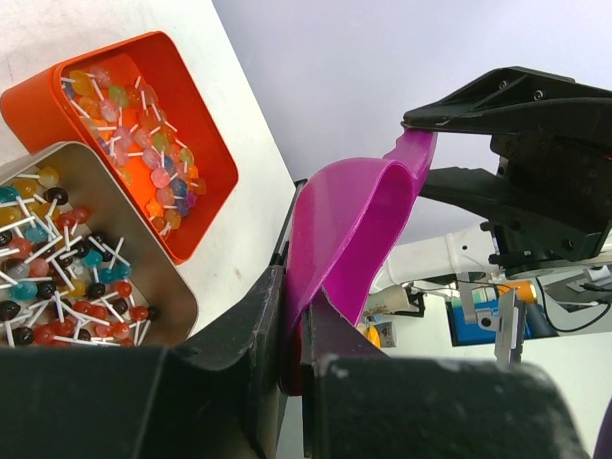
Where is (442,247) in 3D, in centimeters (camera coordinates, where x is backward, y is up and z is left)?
(-54.6, -2.5, -19.0)

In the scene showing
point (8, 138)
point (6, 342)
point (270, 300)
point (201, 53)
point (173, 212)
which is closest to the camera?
point (270, 300)

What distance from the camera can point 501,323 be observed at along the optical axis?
0.815m

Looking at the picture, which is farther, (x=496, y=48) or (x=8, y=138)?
(x=496, y=48)

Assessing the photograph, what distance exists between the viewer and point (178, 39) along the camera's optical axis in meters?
0.530

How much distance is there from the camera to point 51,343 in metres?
0.276

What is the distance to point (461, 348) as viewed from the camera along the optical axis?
2.744 m

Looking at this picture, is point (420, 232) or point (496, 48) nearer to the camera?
point (496, 48)

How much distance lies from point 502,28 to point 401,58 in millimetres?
169

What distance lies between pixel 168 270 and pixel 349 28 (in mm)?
561

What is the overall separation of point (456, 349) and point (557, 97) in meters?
2.780

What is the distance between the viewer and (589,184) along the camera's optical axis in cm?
22.8

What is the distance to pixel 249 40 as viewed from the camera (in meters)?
0.732

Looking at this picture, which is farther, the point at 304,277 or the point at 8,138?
the point at 8,138

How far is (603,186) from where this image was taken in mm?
220

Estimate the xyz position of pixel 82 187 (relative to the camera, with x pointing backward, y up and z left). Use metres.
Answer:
(-0.308, 0.033, 0.176)

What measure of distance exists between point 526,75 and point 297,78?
0.572 m

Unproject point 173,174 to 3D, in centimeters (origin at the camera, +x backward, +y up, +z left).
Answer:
(-44.9, 6.3, 15.2)

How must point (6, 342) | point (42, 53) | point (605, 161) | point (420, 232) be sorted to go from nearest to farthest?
point (605, 161), point (6, 342), point (42, 53), point (420, 232)

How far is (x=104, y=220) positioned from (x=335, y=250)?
0.276 metres

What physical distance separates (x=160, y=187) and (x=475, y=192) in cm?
31.8

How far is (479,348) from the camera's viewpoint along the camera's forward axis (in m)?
2.801

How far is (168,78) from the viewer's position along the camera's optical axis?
1.410 ft
